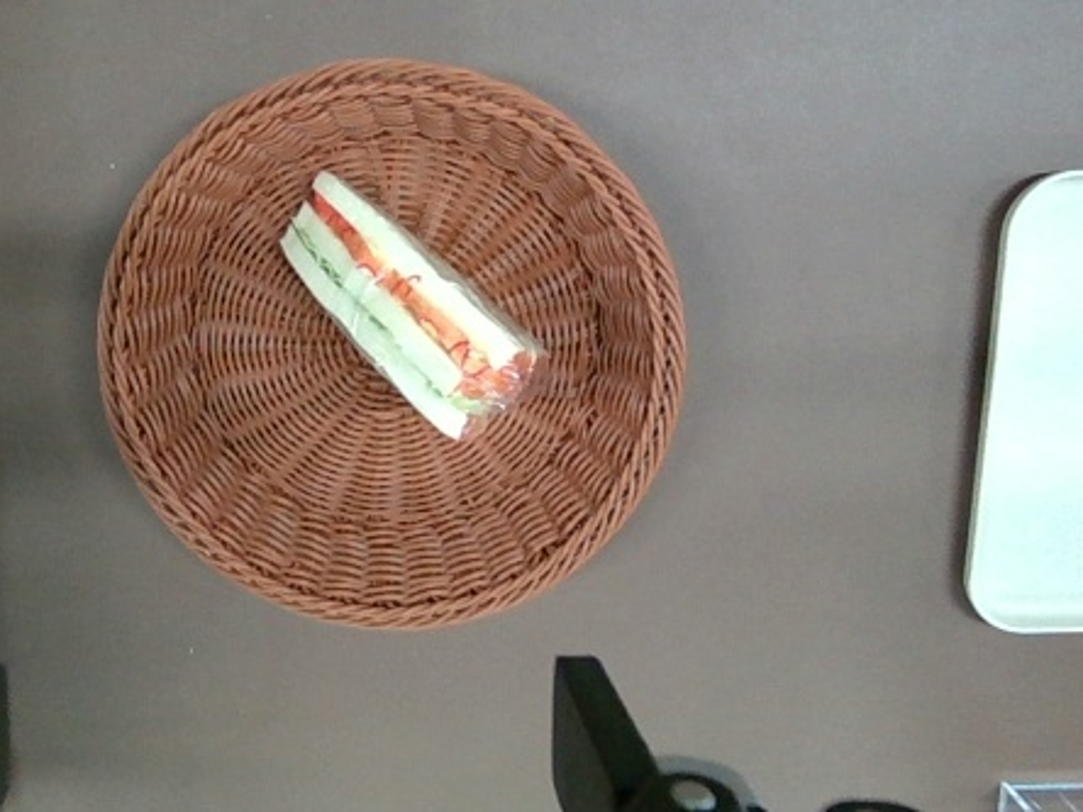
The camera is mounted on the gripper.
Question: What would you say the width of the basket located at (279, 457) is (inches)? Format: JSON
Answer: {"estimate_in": 11.6}

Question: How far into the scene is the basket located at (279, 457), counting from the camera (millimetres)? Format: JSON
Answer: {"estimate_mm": 529}

